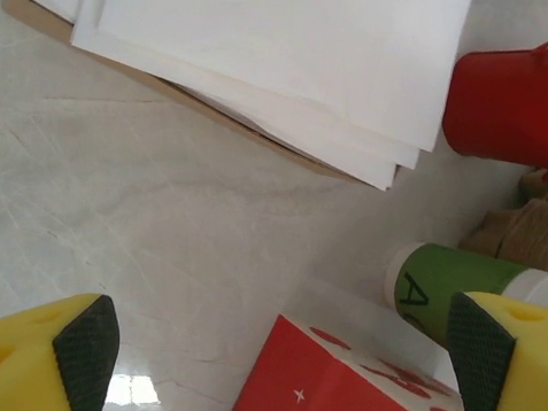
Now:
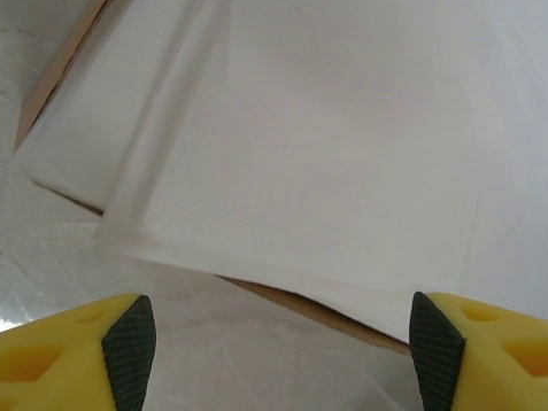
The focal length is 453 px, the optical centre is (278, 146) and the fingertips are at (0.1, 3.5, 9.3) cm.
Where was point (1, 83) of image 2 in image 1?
out of view
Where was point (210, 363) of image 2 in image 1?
[176, 224]
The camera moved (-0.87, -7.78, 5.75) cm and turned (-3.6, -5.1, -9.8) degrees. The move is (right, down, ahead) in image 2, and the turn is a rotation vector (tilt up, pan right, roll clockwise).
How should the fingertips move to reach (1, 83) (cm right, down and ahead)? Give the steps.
Match in image 1: out of view, so can't triangulate
Depth ≈ 13.6 cm
Right of the camera = (x − centre x) × depth ÷ focal length = (1 − 278) × 13.6 ÷ 453 = -8.3 cm
Down from the camera = (y − centre y) × depth ÷ focal length = (83 − 146) × 13.6 ÷ 453 = -1.9 cm
From the fingertips = (right, down, depth) − fingertips = (-8.3, -1.9, 13.6) − (0.1, 3.5, 9.3) = (-8.4, -5.4, 4.3) cm
Between the fingers? no
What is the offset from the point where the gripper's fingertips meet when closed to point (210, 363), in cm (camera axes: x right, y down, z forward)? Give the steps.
Match in image 1: (176, 224)
Lens distortion: small
With the camera's turn undone = (176, 224) rotated by (3.6, 5.1, 9.8) degrees = (209, 179)
Parallax in y = 179 − 363 = -184 px
Pixels from centre = 179 − 146 = 33 px
Depth = (focal length × move down − pixels from centre × move ahead) ÷ parallax = (453 × (-7.78) − 33 × 5.75) ÷ (-184) = (-3524.34 − 189.75) ÷ (-184) = -3714.09 ÷ (-184) = 20.2 cm
Right of the camera = (x − centre x) × depth ÷ focal length = (210 − 278) × 20.2 ÷ 453 = -3.0 cm
Down from the camera = (y − centre y) × depth ÷ focal length = (363 − 146) × 20.2 ÷ 453 = 9.7 cm
From the fingertips = (right, down, depth) − fingertips = (-3.0, 9.7, 20.2) − (0.1, 3.5, 9.3) = (-3.1, 6.2, 10.9) cm
Between the fingers? no
